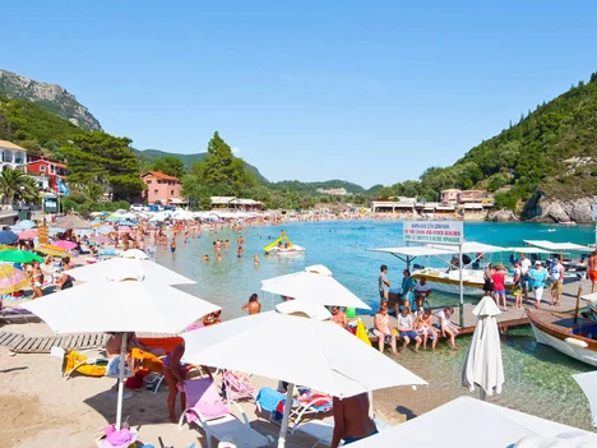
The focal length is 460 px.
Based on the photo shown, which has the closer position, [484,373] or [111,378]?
[484,373]

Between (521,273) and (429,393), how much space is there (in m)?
8.55

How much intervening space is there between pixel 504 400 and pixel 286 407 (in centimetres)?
601

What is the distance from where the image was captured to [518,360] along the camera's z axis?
10857 mm

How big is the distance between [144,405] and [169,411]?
1.97ft

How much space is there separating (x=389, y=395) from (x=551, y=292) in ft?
30.8

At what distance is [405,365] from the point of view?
10.3 m

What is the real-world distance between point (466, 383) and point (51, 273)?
675 inches

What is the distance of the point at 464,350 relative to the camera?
11.3m

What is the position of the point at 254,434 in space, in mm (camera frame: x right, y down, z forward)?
(-534, 2583, 5709)

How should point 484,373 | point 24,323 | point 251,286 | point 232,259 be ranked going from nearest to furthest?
1. point 484,373
2. point 24,323
3. point 251,286
4. point 232,259

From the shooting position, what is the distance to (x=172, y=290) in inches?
241

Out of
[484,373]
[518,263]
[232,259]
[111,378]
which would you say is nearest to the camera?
[484,373]

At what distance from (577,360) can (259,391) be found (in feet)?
25.8

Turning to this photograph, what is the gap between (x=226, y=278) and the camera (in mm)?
23816

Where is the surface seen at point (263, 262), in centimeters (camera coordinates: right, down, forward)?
(-237, 263, 3195)

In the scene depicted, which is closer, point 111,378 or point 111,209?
point 111,378

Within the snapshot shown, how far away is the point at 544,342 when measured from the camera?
1161cm

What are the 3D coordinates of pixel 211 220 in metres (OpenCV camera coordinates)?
(-12.36, -0.53, 66.85)

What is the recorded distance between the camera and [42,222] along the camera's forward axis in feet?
109

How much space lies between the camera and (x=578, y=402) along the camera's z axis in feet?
27.5

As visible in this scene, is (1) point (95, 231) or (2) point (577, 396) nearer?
(2) point (577, 396)

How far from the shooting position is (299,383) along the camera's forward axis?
3359mm
